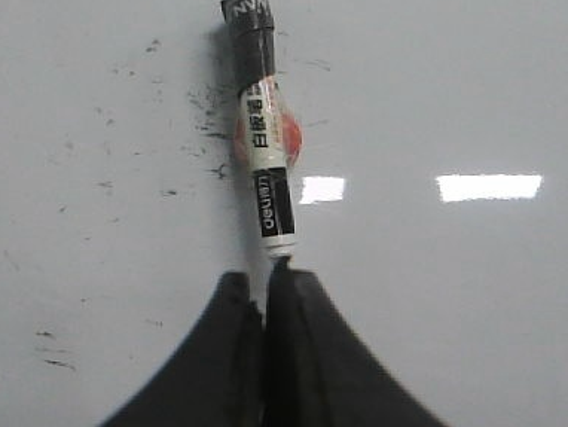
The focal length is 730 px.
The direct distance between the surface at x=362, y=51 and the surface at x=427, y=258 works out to 9.8 centimetres.
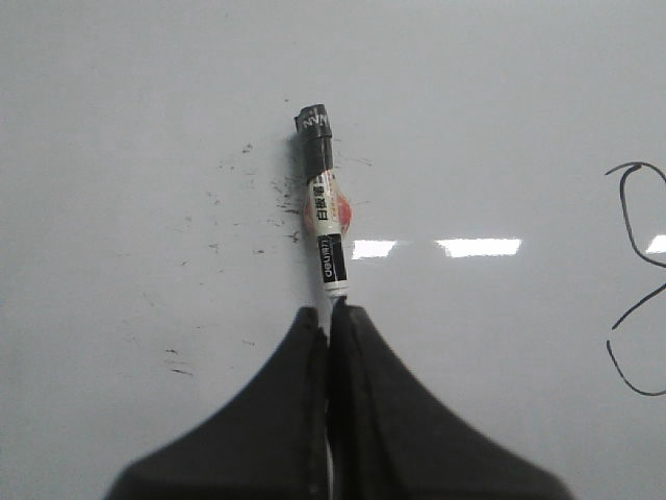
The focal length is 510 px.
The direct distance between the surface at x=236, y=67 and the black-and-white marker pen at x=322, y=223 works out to 12.4 centimetres.
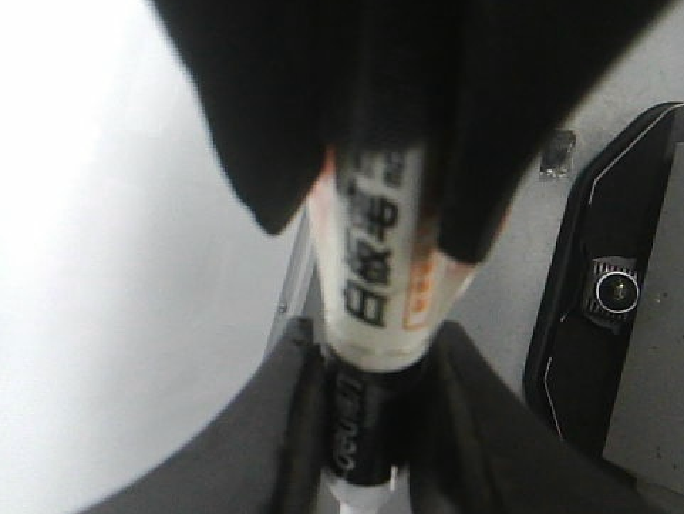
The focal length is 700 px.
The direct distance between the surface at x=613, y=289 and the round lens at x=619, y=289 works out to 0.7 centimetres.
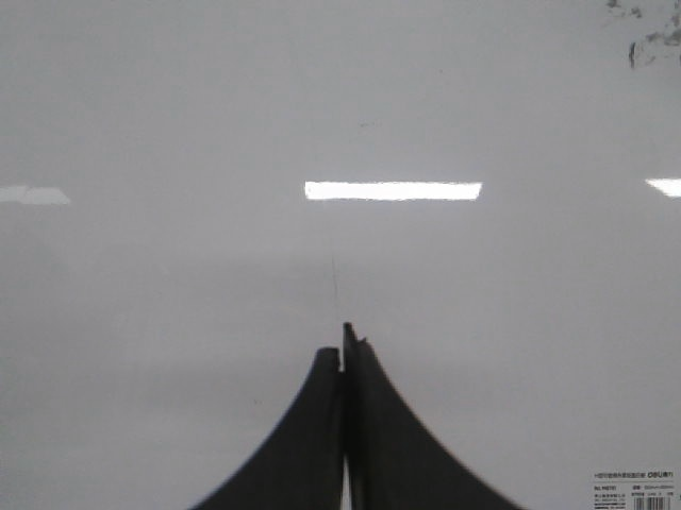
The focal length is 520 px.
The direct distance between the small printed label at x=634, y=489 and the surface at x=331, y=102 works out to 27.4 centimetres.
